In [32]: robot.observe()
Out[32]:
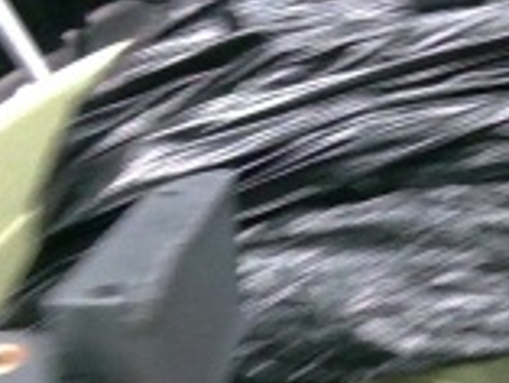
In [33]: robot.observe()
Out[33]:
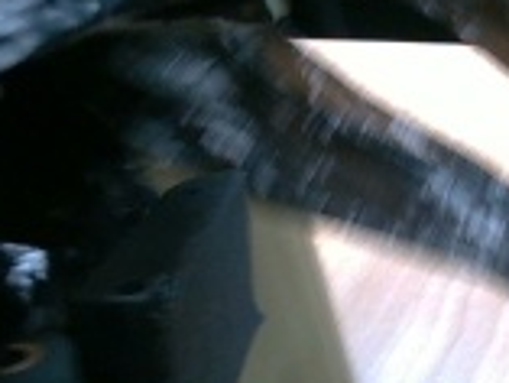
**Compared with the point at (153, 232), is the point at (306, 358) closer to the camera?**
no

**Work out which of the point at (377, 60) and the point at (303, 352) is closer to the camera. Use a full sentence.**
In this photo, of the point at (377, 60) and the point at (303, 352), the one closer to the camera is the point at (303, 352).

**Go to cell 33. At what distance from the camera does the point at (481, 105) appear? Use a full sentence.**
The camera sees the point at (481, 105) at a depth of 479 millimeters.

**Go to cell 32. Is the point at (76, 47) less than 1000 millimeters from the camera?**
no

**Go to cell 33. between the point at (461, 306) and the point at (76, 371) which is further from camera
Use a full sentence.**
Of the point at (461, 306) and the point at (76, 371), the more distant from the viewpoint is the point at (461, 306).

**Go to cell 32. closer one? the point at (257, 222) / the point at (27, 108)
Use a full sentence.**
Of the point at (257, 222) and the point at (27, 108), the camera is closer to the point at (257, 222).

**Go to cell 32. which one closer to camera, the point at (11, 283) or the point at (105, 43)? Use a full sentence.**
Depth-wise, of the point at (11, 283) and the point at (105, 43), the nearer is the point at (11, 283).

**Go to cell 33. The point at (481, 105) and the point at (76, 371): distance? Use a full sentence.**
As the crow flies, the point at (481, 105) to the point at (76, 371) is 448 millimeters.

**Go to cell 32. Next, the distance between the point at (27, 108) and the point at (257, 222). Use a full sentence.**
A straight line from the point at (27, 108) to the point at (257, 222) would be 107 millimeters long.

